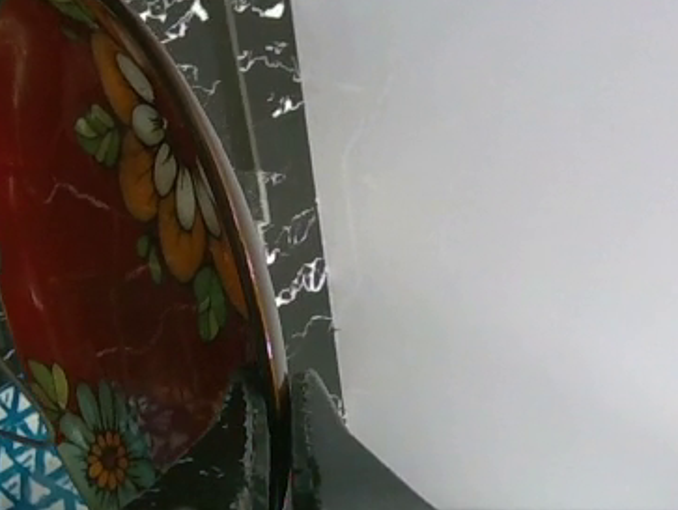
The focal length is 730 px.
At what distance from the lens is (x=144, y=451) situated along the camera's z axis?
0.191m

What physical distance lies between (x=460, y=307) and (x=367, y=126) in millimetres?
149

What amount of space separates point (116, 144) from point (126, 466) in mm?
89

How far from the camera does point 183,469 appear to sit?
8.8 cm

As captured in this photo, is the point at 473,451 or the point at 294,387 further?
the point at 473,451

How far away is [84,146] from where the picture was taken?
7.10 inches

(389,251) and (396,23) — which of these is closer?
(396,23)

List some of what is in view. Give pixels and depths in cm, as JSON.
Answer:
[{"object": "blue patterned bowl", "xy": [12, 462], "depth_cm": 26.9}, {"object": "red floral plate", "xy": [124, 238], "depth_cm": 17.9}]

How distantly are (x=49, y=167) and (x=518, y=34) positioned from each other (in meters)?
0.340

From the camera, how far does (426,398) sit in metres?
0.594

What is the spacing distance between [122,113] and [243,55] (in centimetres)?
32.2

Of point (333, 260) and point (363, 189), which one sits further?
point (333, 260)

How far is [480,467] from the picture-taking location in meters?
0.593

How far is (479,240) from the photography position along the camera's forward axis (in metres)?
0.520

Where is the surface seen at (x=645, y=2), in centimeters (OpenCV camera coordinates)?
(16.9, -13.9, 41.9)

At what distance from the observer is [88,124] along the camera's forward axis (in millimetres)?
177

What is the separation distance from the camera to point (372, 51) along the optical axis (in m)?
0.505

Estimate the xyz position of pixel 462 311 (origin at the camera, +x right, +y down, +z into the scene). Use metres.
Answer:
(0.090, 0.042, 0.548)
